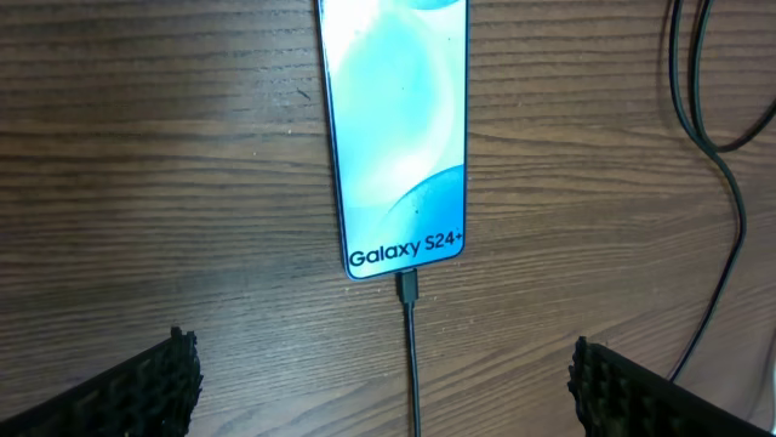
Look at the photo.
Input: Going 85 mm along the direction the fingers point: short of the phone at (394, 41) still? True or false?
Output: True.
Input: What would it take, sideways and vertically, for the arm to point at the phone at (394, 41)? Report lengths in mm. Number only. Positive means right and down.
Output: 3, -66
